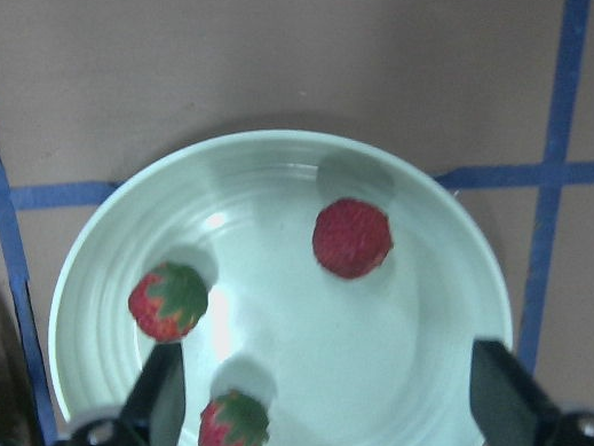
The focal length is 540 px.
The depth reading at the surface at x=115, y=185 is 0.227 m.
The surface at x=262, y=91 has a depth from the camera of 0.215 m.
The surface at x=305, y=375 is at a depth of 0.251 m.
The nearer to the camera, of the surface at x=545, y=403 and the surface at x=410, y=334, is the surface at x=545, y=403.
